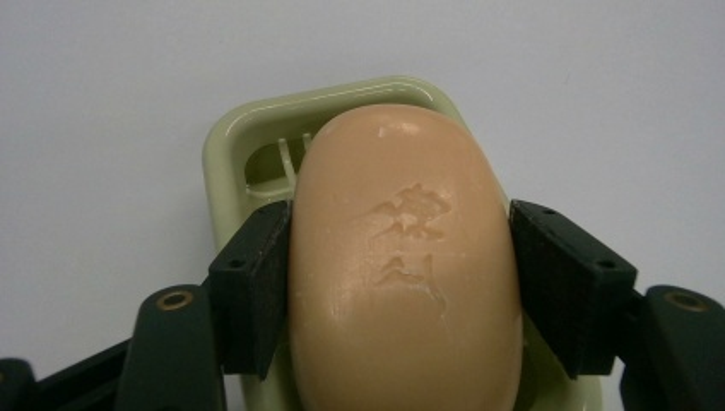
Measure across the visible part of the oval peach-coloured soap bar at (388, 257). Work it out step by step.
True span ≈ 5.1 cm
Endpoints: (291, 257), (513, 257)
Apparent span = 513 - 291 = 222 px
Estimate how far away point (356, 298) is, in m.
0.07
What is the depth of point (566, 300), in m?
0.07
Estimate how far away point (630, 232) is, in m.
0.15
